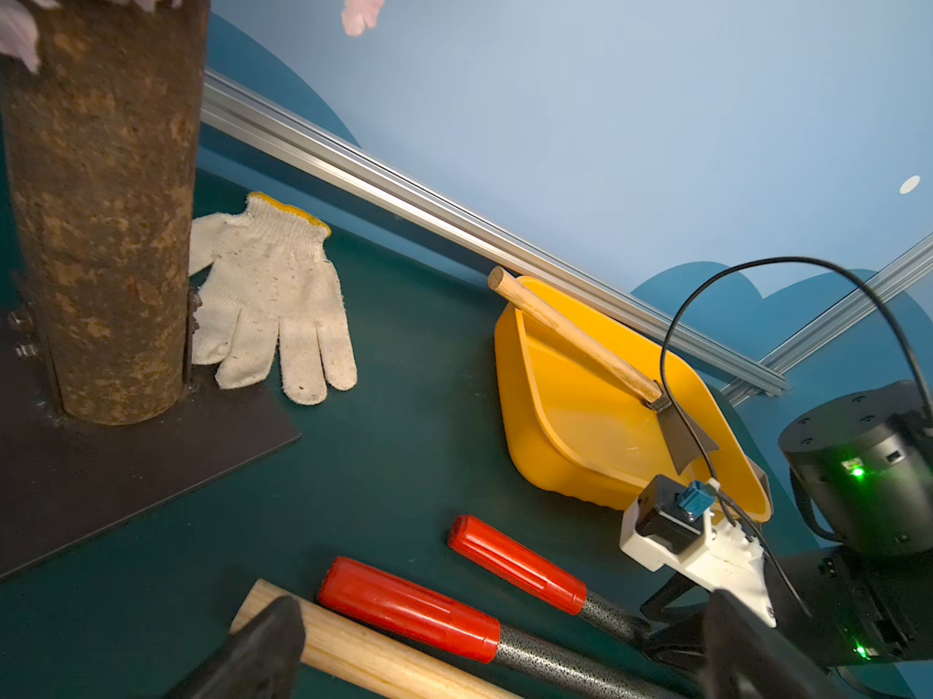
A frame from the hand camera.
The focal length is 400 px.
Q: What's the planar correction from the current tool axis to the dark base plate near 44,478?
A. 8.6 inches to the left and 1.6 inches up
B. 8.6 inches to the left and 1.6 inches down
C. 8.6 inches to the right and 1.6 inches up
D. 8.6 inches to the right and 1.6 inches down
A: B
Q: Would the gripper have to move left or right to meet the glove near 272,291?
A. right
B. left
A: B
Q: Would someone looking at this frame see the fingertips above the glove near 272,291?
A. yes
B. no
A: B
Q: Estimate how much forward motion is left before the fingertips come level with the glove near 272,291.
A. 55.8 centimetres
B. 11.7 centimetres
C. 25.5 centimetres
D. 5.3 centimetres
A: C
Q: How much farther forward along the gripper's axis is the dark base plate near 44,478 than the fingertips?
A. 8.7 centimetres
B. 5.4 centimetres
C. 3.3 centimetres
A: A
